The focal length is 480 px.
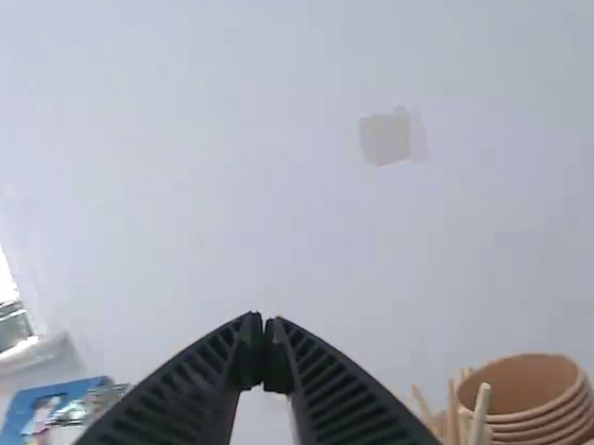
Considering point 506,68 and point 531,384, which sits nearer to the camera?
point 531,384

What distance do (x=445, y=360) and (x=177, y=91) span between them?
1.479 feet

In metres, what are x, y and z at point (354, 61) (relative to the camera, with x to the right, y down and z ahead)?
(0.061, -0.173, 0.517)

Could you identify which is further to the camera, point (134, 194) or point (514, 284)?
point (134, 194)

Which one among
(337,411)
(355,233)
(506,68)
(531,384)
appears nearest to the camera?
(337,411)

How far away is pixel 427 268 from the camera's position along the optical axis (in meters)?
0.54

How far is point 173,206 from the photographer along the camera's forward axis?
2.007 ft

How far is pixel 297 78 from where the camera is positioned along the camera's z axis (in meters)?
0.54

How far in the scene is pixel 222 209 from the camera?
1.952 ft

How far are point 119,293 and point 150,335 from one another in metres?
0.07

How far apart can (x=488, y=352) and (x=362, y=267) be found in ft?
0.56

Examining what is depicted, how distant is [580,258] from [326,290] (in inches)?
10.90

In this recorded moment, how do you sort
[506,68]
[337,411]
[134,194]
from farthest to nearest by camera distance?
[134,194], [506,68], [337,411]

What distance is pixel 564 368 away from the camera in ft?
0.92

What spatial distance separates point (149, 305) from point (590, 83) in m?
0.57

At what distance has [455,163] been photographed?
0.51 meters

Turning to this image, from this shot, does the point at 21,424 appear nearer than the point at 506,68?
No

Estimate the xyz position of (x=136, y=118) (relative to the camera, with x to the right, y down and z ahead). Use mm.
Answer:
(-200, -130, 604)

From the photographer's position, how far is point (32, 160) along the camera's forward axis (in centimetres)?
66.0

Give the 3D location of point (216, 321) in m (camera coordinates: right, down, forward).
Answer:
(-0.106, 0.130, 0.626)

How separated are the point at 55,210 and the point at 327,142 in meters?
0.39

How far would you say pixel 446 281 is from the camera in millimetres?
542

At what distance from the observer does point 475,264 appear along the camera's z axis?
53.0 cm
